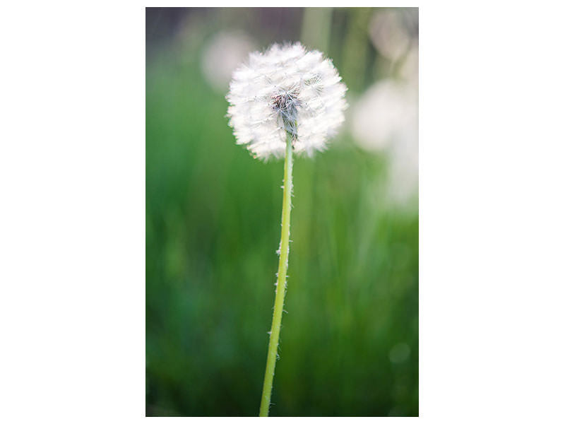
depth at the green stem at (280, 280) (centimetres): 28.9
